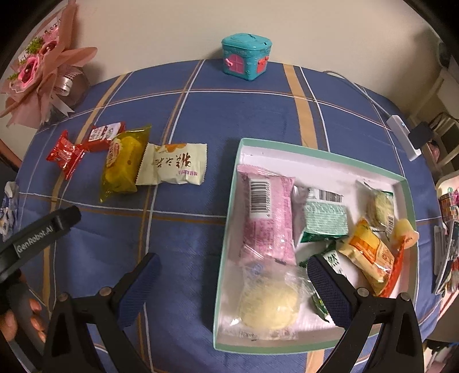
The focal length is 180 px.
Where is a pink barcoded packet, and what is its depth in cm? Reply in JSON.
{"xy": [268, 235], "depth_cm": 15.8}
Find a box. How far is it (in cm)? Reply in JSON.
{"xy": [318, 169], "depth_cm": 22.0}
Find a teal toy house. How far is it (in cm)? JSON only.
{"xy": [246, 52], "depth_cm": 22.9}
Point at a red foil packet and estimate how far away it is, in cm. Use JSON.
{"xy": [99, 139], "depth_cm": 21.8}
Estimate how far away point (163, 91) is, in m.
0.280
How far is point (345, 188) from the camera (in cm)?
21.2
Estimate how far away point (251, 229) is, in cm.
16.3
